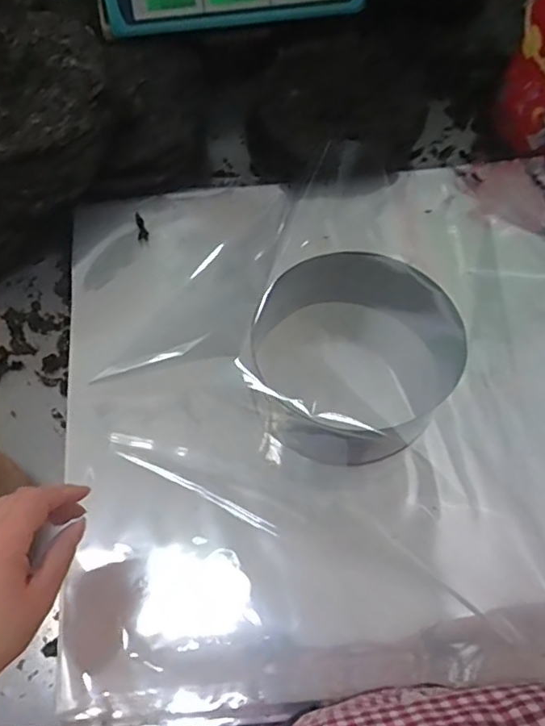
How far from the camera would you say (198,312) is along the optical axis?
2.092ft

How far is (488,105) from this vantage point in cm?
87.2

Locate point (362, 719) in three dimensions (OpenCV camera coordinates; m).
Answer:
(0.044, 0.177, 0.276)

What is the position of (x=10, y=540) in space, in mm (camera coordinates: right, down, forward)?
(-160, 109, 337)

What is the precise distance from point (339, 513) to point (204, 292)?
29.3 cm

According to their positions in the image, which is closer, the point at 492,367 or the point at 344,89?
the point at 492,367

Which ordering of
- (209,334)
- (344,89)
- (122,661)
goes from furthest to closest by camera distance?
(344,89) > (209,334) > (122,661)

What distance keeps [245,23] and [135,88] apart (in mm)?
204

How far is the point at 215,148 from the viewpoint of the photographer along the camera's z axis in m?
0.805

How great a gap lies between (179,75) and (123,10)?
0.106m

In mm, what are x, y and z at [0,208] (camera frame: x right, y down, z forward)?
(-307, -172, 653)

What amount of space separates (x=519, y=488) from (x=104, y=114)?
571 mm

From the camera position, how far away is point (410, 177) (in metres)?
0.740

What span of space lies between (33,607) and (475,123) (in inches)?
32.33

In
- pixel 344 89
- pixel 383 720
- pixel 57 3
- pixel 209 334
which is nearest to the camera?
pixel 383 720

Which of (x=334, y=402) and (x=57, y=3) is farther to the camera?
(x=57, y=3)

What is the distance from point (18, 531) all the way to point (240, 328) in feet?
0.942

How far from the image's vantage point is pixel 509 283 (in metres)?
0.651

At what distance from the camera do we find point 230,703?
0.475 metres

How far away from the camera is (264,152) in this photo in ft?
2.576

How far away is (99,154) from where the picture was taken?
0.664 m

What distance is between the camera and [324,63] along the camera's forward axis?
0.773 metres

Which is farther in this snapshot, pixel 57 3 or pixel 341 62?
pixel 57 3
